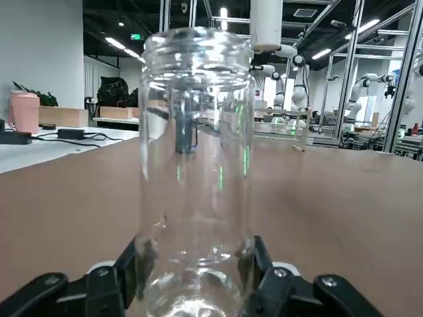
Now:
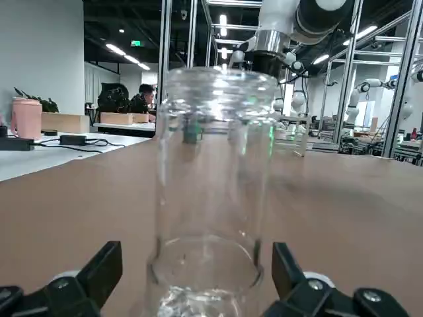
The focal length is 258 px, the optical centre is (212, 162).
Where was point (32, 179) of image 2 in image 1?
[28, 173]
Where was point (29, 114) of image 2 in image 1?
[27, 108]
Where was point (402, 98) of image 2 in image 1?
[404, 92]
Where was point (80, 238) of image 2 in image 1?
[74, 233]
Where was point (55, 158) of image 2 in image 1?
[52, 151]
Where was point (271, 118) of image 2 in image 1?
moved
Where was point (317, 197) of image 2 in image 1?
[317, 191]
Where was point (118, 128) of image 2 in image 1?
[118, 122]
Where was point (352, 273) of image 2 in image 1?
[351, 268]
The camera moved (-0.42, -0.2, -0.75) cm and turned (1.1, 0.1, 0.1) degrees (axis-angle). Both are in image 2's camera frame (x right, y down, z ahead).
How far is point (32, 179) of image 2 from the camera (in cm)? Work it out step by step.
Same point in image 1: (28, 173)
Lens distortion: small
Corrected for the turn = (28, 173) rotated by (-1.1, -0.1, -0.1) degrees = (27, 178)
Parallax in x = 27 − 32 = -5 px, too small to triangulate
Estimated depth ≈ 46.5 cm
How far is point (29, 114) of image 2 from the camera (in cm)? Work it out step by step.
Same point in image 1: (27, 108)
Lens distortion: small
Corrected for the turn = (27, 108) rotated by (-1.1, -0.1, -0.1) degrees = (27, 113)
Parallax in x = 27 − 29 = -2 px, too small to triangulate
Estimated depth ≈ 96.1 cm
